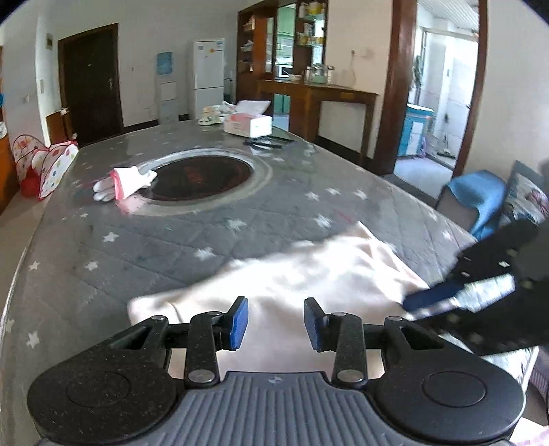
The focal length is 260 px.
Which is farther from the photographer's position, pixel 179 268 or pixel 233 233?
pixel 233 233

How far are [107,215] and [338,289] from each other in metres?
0.370

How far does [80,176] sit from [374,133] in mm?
2268

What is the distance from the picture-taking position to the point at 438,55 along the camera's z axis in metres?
2.410

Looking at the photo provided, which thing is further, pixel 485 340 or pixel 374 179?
pixel 374 179

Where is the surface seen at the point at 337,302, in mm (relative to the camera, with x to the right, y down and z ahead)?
(52, 53, 212)

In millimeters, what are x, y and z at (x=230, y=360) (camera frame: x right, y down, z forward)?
(-34, 88, 172)

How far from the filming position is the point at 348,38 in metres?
1.810

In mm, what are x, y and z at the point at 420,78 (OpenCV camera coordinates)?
(2070, -2347, 2685)

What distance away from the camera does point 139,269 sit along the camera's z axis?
265 mm

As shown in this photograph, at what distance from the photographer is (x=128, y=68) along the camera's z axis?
113.07 inches

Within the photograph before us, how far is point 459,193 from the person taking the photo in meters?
0.866

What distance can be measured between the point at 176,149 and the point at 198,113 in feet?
11.605

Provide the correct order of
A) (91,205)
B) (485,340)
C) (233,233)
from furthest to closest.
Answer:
(91,205), (233,233), (485,340)

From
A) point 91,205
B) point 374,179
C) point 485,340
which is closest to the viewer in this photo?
point 485,340

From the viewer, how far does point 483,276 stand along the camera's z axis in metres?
0.159

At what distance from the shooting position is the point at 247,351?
179 mm

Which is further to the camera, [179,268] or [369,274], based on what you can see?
[179,268]

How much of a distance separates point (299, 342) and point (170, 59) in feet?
14.891

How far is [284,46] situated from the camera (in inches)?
128.28

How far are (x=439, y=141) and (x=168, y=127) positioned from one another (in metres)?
3.935

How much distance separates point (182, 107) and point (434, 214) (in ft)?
14.254

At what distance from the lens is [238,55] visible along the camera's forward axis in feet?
11.698
